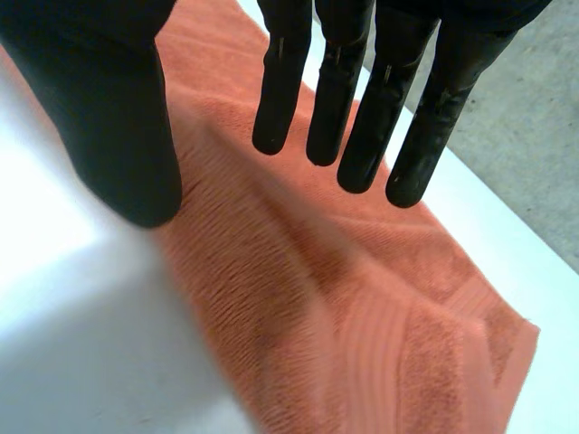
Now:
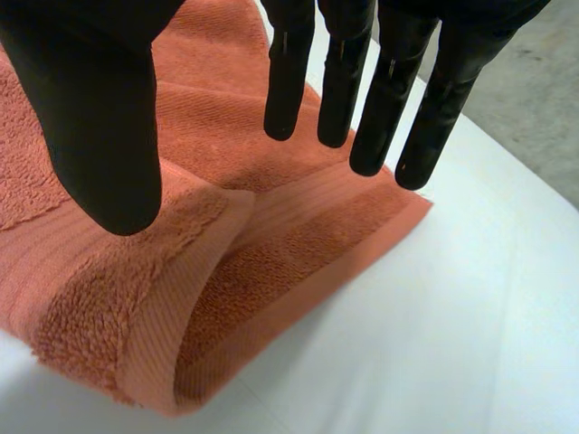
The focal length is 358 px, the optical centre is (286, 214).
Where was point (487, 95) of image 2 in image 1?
[550, 210]
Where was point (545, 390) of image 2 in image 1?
out of view
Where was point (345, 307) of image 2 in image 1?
out of view
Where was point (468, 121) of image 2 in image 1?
[530, 231]
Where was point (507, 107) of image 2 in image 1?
[570, 223]
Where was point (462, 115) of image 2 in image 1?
[524, 224]
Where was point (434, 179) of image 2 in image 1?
[525, 301]
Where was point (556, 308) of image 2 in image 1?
out of view
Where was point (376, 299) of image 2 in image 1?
out of view
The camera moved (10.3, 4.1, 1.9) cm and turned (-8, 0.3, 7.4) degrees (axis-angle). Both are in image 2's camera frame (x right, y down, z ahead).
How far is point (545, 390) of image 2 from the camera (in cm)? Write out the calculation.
Match in image 1: out of view, so can't triangulate
Estimated depth: about 24.2 cm
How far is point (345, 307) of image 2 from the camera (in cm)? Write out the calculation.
Match in image 1: out of view, so can't triangulate
Estimated depth: about 19.6 cm
